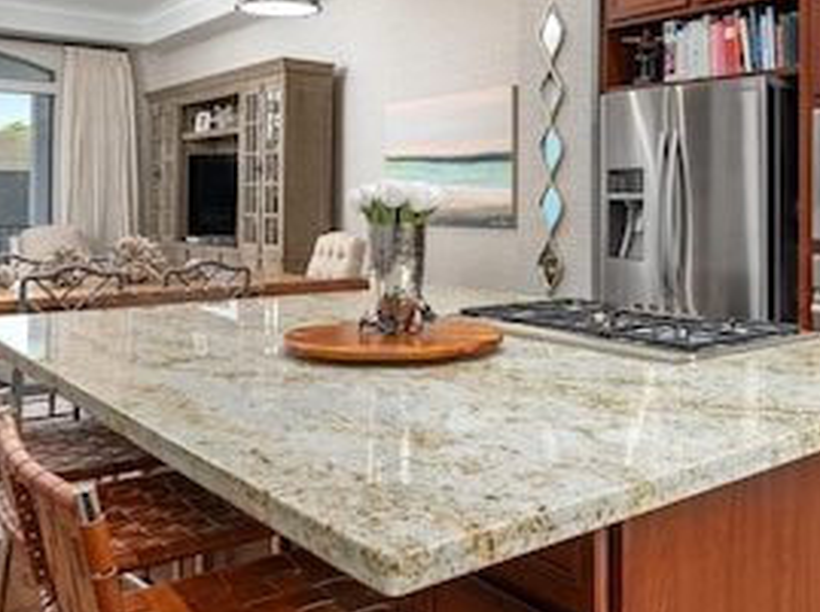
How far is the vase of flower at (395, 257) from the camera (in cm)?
199.7
